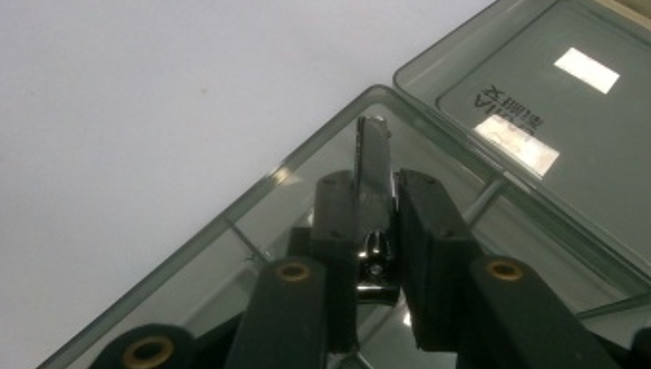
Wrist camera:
Query: How far apart, point to point, are the spot at pixel [192, 2] and the spot at pixel [173, 211], in cm?
Result: Around 11.2cm.
Query: Which is closest to the camera between the spot at pixel [427, 270] and the spot at pixel [276, 54]?
Result: The spot at pixel [427, 270].
Query: The spot at pixel [112, 44] — depth, in cm?
Result: Around 19.9cm.
Query: Depth of the spot at pixel [192, 2] from the viewer, in cm?
Result: Around 20.9cm.
Query: What's the depth to the spot at pixel [364, 10], in cm?
Result: Around 20.2cm.
